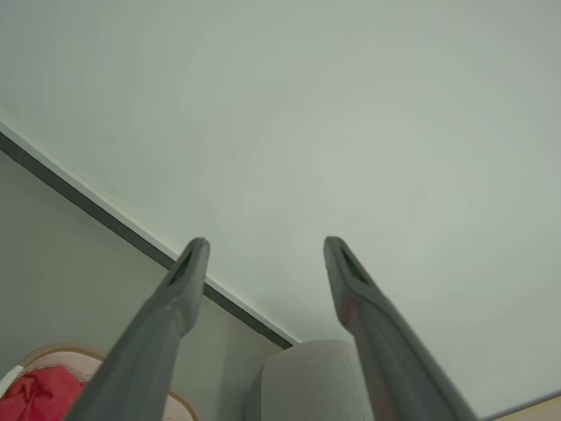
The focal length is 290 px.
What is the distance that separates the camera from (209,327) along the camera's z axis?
78.2 cm

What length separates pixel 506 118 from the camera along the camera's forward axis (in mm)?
623

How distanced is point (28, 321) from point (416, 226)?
860mm

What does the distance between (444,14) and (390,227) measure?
45.4cm

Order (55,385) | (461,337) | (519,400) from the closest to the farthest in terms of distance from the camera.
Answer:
(55,385) → (461,337) → (519,400)

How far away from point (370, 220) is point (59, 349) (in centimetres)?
67.1

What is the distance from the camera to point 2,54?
0.48 metres

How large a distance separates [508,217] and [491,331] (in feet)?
1.68

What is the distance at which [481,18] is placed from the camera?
1.718 ft

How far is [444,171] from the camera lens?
68.0cm

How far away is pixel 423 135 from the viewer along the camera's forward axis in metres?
0.63

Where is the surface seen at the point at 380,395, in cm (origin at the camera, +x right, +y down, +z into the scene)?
(2.2, 4.0, 6.1)

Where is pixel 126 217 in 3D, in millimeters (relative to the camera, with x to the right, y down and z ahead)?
(-381, 16, 678)

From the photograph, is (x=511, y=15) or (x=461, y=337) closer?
(x=511, y=15)

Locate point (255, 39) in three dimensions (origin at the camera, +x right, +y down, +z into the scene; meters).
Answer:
(-0.045, -0.307, 0.517)

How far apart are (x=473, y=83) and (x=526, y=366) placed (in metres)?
1.25

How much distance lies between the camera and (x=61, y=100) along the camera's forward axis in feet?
1.76

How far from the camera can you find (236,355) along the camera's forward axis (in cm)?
80.2

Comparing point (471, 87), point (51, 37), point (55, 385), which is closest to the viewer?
point (55, 385)

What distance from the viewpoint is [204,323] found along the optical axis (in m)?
0.77

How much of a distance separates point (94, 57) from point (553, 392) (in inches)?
84.87

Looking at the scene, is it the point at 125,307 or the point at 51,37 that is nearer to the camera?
the point at 51,37

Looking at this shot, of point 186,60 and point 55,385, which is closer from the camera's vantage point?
point 55,385
